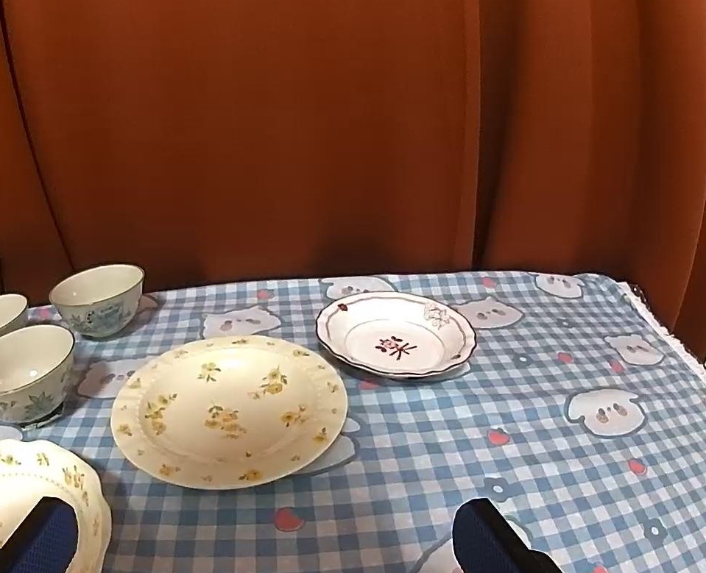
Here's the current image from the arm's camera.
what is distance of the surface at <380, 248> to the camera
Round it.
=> The surface at <380, 248> sits about 68cm away.
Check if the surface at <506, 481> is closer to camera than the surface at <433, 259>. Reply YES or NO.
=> YES
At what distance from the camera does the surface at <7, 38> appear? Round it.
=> It's about 41cm away.
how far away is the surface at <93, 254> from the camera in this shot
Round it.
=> Maybe 59cm.
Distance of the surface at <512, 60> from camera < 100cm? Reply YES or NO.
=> YES
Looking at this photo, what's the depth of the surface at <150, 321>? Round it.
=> Roughly 56cm from the viewpoint.
